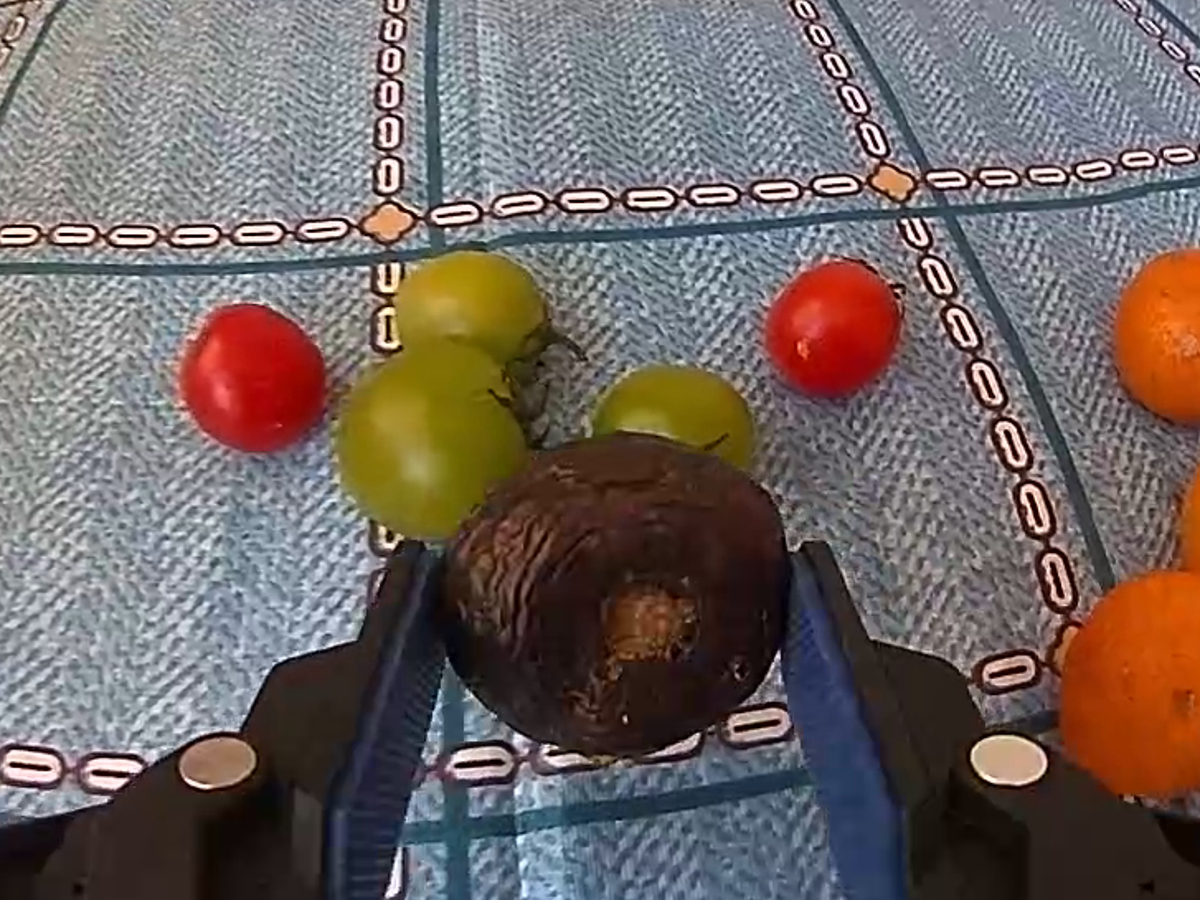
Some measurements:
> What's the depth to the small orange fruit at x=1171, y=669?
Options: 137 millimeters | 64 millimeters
137 millimeters
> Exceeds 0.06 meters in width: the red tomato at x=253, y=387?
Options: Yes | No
No
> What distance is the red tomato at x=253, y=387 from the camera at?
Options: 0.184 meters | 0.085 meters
0.184 meters
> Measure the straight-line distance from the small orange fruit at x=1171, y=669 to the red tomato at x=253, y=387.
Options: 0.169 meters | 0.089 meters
0.169 meters
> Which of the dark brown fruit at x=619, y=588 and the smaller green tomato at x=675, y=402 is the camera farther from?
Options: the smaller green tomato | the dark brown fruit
the smaller green tomato
